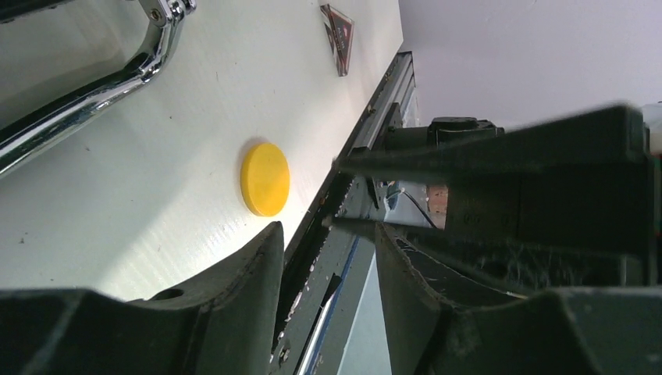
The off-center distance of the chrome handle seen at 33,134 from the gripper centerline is 9.1 centimetres to the left.
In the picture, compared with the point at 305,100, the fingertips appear lower.
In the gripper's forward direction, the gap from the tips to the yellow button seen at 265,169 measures 7.1 centimetres.
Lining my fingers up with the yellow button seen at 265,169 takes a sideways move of 4.3 centimetres to the left.
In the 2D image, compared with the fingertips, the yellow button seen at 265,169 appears higher.
